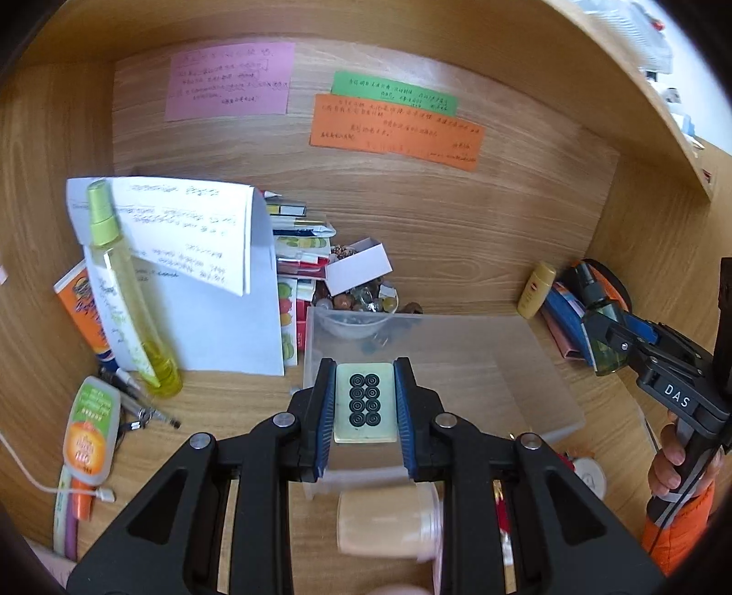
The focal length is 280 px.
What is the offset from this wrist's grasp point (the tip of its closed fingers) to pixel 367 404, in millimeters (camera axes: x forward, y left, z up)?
(-30, 0, -6)

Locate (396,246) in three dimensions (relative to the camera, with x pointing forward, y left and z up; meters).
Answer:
(0.373, -0.039, 0.068)

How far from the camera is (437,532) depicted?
0.421 ft

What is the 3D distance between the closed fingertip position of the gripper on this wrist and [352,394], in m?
0.027

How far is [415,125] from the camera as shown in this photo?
0.912 ft

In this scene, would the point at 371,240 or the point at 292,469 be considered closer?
the point at 292,469

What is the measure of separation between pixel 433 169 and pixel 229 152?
0.796ft

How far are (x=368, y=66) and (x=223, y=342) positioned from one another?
325mm

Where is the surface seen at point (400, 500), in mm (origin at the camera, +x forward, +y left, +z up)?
(151, -22, -135)

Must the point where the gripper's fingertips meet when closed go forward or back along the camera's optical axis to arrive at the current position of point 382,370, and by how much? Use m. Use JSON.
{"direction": "back", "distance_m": 0.020}

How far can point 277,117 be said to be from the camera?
24.7cm

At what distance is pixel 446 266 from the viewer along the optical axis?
1.332 feet

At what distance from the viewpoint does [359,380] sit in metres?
0.107

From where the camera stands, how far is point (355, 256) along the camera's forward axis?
11.45 inches

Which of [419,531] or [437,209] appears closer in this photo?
[419,531]

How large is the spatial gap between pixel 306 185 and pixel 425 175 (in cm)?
14.5

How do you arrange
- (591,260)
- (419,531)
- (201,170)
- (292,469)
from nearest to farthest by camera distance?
(292,469) < (419,531) < (201,170) < (591,260)

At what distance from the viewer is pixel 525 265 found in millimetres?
434

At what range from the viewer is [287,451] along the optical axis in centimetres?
6.7

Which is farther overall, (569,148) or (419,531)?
(569,148)

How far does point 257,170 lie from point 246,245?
0.184 meters

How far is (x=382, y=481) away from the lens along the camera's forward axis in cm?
15.7

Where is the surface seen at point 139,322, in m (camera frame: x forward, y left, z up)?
(0.182, 0.194, -0.021)

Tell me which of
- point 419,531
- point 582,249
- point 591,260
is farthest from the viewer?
point 582,249

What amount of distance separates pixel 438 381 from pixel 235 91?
0.399 metres

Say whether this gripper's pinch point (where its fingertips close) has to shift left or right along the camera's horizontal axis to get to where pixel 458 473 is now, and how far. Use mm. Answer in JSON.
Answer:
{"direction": "right", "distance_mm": 21}

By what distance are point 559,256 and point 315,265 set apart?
1.477ft
